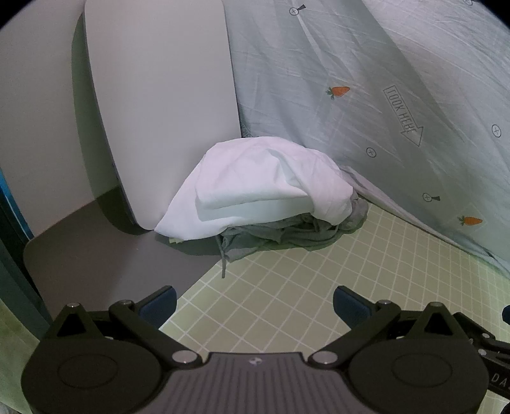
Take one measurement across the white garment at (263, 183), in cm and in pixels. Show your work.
Actual span ≈ 35.2 cm
Edges: (176, 192), (341, 176)
Span in the image = sqrt((341 - 176)^2 + (192 - 176)^2) = 166 px
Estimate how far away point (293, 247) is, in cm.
48.6
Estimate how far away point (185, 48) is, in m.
0.421
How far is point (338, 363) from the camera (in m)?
0.055
